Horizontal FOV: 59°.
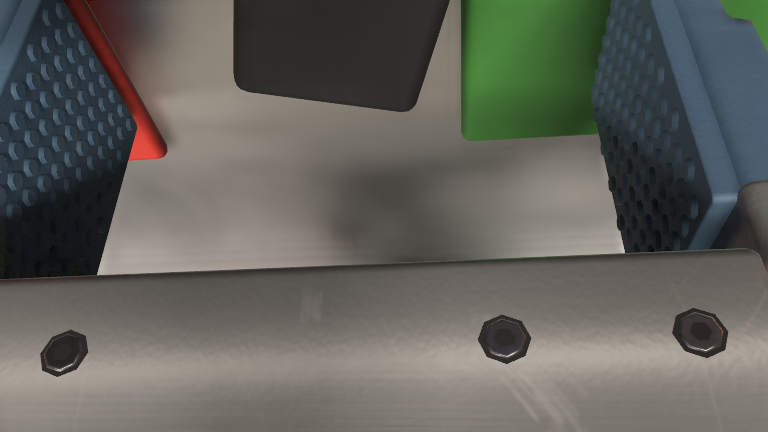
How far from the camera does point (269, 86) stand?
12.1 centimetres

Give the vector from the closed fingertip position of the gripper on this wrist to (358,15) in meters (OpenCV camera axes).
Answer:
(0.003, 0.001, -0.020)

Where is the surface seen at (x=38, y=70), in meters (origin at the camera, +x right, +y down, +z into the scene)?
(-0.056, -0.024, 0.110)

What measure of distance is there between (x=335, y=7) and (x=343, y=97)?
0.020m

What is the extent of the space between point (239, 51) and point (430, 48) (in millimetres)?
32

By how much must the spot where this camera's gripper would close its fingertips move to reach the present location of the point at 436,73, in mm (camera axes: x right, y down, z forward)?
(18, 2, 18)

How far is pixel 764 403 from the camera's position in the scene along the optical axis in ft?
0.192

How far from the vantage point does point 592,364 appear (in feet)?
0.202

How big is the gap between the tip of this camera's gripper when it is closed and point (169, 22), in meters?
0.036

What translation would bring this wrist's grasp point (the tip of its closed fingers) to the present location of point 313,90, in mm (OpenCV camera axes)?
(-5, 10, -6)

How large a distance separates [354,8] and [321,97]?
0.069ft

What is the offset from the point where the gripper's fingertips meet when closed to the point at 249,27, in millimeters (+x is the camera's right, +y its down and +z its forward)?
(-14, 2, -17)

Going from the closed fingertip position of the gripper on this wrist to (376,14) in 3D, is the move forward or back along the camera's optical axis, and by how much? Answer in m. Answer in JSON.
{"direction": "back", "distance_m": 0.020}

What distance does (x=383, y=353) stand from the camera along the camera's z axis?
6.4cm

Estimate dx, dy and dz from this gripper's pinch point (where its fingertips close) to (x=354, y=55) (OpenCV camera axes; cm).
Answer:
(0.2, 0.5, -1.3)

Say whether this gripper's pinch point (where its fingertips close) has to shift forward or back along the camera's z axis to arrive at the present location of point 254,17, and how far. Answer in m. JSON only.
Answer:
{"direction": "back", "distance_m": 0.019}

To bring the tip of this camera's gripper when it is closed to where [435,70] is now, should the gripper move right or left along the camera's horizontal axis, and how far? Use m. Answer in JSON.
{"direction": "right", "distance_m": 0.018}

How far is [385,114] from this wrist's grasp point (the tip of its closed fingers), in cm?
3.1

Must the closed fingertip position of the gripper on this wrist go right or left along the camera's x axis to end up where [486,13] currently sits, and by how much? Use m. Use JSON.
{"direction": "right", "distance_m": 0.026}

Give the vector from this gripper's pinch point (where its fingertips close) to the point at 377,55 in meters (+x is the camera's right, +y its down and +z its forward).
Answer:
(0.006, 0.005, -0.013)
